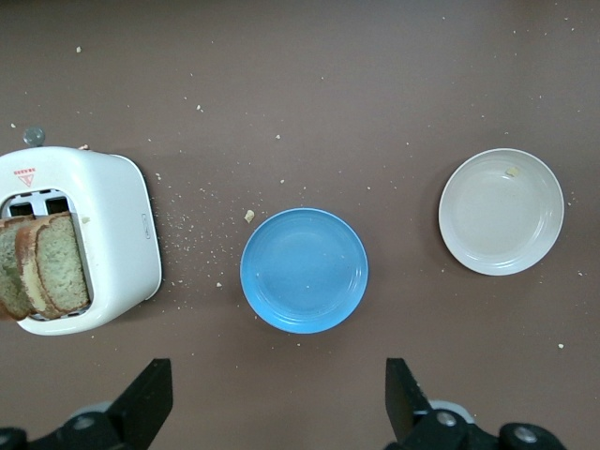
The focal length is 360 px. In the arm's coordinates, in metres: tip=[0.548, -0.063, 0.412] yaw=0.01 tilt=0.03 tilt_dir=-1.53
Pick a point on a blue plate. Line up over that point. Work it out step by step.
Blue plate: pixel (305, 267)
Where the gripper would land: (296, 238)
Error right in the image: about 0.013 m
Error up in the image: about -0.048 m
Image right, in the arm's axes = (cos(yaw), sin(yaw)) = (cos(0.01), sin(0.01)) = (1.000, 0.010)
Image up, in the arm's axes = (-sin(yaw), cos(yaw)) = (-0.010, 1.000)
Move = error right * image right + error up * image up = 0.013 * (1.000, 0.010) + (-0.048) * (-0.010, 1.000) = (0.013, -0.048) m
Target = tip + move = (0.548, -0.063) + (0.013, -0.048) = (0.561, -0.111) m
Distance to move = sqrt(0.013^2 + (-0.048)^2) = 0.050 m
Lined up before the move (within 0.02 m)? 0.050 >= 0.02, so no
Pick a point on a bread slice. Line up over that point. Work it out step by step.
Bread slice: pixel (49, 262)
Where the gripper would land: (296, 238)
Error right in the image: about -0.256 m
Error up in the image: about 0.009 m (as if seen from straight overhead; perspective puts the point's pixel below the landing spot)
Image right, in the arm's axes = (cos(yaw), sin(yaw)) = (cos(0.01), sin(0.01)) = (1.000, 0.010)
Image up, in the arm's axes = (-sin(yaw), cos(yaw)) = (-0.010, 1.000)
Move = error right * image right + error up * image up = -0.256 * (1.000, 0.010) + 0.009 * (-0.010, 1.000) = (-0.256, 0.006) m
Target = tip + move = (0.548, -0.063) + (-0.256, 0.006) = (0.292, -0.057) m
Distance to move = sqrt((-0.256)^2 + 0.006^2) = 0.256 m
Lined up before the move (within 0.02 m)? 0.256 >= 0.02, so no
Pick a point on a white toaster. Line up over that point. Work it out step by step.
White toaster: pixel (44, 180)
Where the gripper would land: (296, 238)
Error right in the image: about -0.282 m
Error up in the image: about 0.095 m
Image right, in the arm's axes = (cos(yaw), sin(yaw)) = (cos(0.01), sin(0.01)) = (1.000, 0.010)
Image up, in the arm's axes = (-sin(yaw), cos(yaw)) = (-0.010, 1.000)
Move = error right * image right + error up * image up = -0.282 * (1.000, 0.010) + 0.095 * (-0.010, 1.000) = (-0.283, 0.092) m
Target = tip + move = (0.548, -0.063) + (-0.283, 0.092) = (0.265, 0.029) m
Distance to move = sqrt((-0.283)^2 + 0.092^2) = 0.298 m
Lined up before the move (within 0.02 m)? 0.298 >= 0.02, so no
